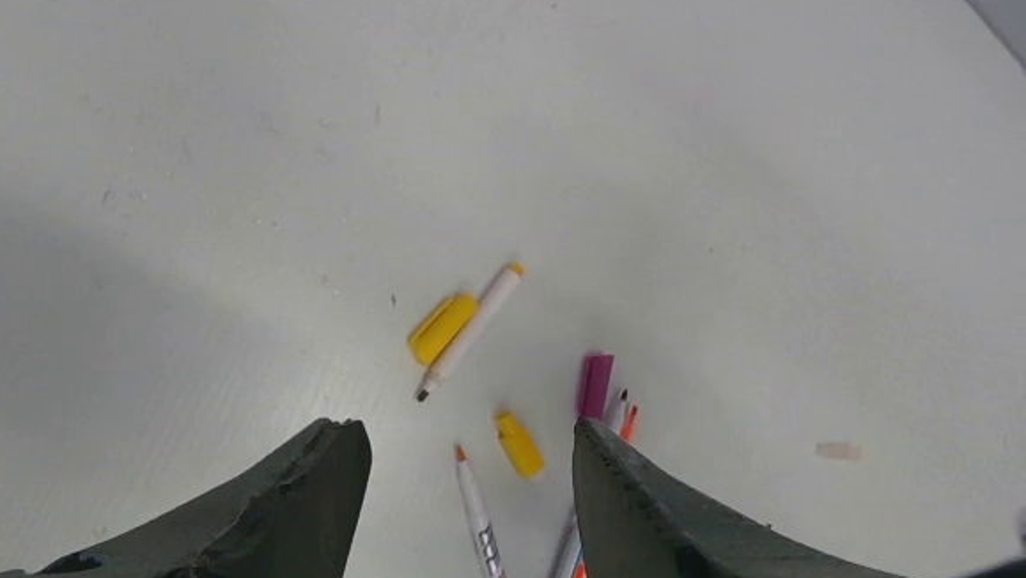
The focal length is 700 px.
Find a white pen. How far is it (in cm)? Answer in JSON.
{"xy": [507, 279], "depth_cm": 36.1}
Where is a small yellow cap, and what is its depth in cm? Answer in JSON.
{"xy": [520, 447], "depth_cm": 35.9}
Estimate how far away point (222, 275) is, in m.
0.307
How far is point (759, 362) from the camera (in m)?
0.442
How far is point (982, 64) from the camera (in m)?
0.545
